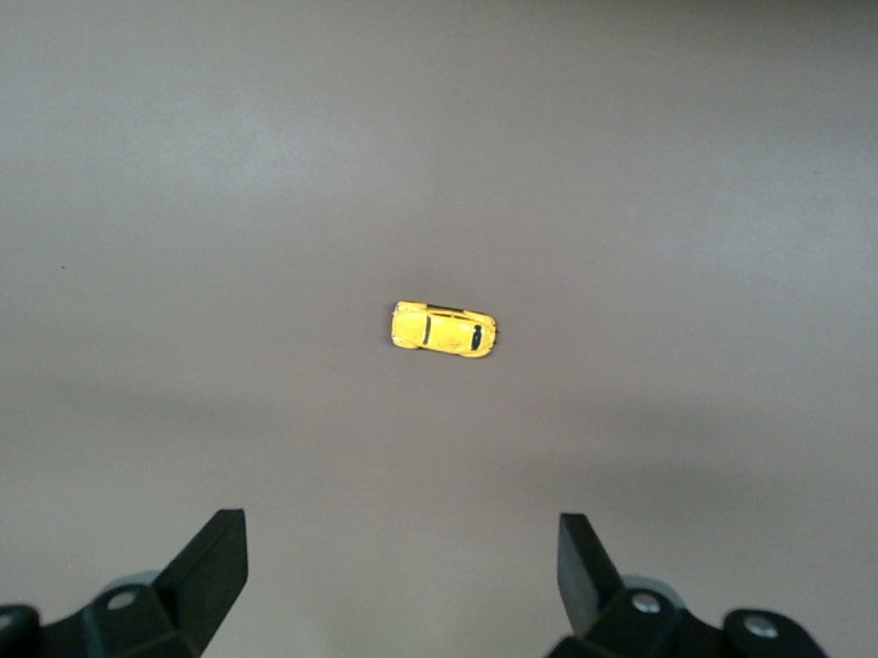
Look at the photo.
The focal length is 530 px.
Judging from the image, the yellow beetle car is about 10 centimetres long.
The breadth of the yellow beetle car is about 5 centimetres.
